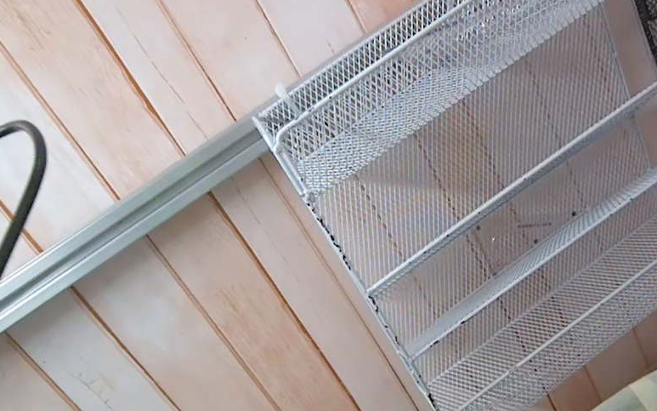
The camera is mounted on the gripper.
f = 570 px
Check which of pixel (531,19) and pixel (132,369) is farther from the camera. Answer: Pixel (132,369).
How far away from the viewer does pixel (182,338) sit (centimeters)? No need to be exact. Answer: Approx. 54cm.
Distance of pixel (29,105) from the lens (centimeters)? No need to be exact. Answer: Approx. 49cm.
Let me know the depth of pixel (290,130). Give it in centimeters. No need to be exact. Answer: Approx. 41cm.
